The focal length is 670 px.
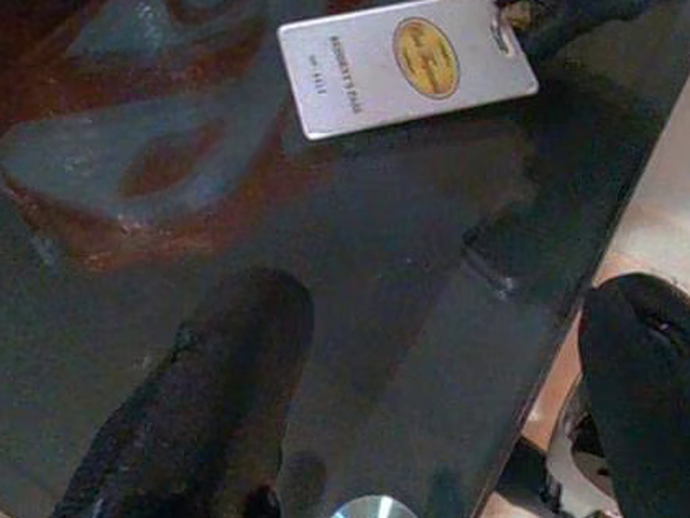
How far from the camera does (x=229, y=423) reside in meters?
0.069

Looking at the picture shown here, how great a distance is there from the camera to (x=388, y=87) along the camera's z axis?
0.243m

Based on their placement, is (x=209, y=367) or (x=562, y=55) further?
(x=562, y=55)

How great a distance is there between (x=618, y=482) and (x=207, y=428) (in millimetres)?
53

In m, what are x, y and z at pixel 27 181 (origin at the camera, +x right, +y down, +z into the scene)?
(-0.106, -0.026, 0.229)

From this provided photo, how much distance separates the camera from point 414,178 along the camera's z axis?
0.768ft

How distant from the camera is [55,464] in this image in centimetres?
19.3

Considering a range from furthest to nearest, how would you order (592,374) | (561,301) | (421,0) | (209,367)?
(421,0) > (561,301) > (592,374) > (209,367)

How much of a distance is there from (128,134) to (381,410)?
129 millimetres

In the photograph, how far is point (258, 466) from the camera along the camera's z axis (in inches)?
3.11

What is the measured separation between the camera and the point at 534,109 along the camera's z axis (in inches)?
9.70

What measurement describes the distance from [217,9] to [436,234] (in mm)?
124

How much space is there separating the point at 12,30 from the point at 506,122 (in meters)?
0.186

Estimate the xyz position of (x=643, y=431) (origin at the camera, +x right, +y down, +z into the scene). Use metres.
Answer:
(0.036, 0.021, 0.078)

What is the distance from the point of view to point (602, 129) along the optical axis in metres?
0.245

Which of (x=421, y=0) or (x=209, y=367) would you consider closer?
(x=209, y=367)

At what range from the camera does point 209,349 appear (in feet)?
0.246

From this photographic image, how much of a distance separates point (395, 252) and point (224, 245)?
56 mm

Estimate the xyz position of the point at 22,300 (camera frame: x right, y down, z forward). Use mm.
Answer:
(-100, 13, 212)

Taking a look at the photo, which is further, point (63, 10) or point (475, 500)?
point (63, 10)

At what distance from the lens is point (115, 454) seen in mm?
64

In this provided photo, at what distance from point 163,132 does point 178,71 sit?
0.087 ft

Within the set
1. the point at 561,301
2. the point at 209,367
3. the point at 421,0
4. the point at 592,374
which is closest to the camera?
the point at 209,367
